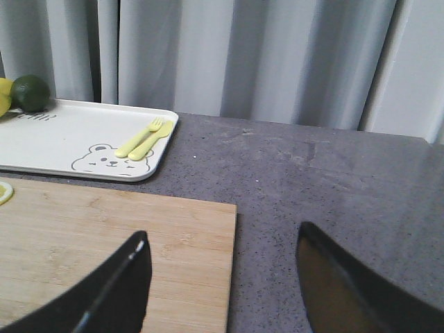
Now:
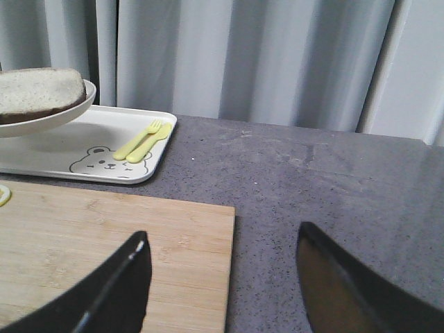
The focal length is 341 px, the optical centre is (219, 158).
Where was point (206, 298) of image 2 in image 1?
[208, 295]
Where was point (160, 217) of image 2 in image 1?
[162, 214]
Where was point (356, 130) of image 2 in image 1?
[357, 129]
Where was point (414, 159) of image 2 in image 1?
[416, 157]
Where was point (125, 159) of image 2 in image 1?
[127, 156]
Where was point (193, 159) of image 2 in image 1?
[194, 157]
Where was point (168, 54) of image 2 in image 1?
[169, 52]
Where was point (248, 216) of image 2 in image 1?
[249, 213]
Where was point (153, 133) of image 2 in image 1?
[155, 131]
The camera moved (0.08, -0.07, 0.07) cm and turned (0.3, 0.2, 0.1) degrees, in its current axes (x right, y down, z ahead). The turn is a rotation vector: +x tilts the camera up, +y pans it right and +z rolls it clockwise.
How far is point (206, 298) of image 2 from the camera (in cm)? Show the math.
Same point in image 1: (208, 295)
Lens distortion: small
Without the rotation = (208, 295) rotated by (-0.3, -0.2, -0.1) degrees = (207, 297)
Disparity in x = 207 - 206 = 1 px, too small to triangulate
Depth by eye ≈ 30.9 cm
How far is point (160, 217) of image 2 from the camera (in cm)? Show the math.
Same point in image 1: (162, 214)
Lens distortion: small
Without the rotation = (162, 214) rotated by (-0.3, -0.2, -0.1) degrees = (161, 216)
Disparity in x = 161 - 160 = 1 px, too small to triangulate
Depth by eye ≈ 40.3 cm
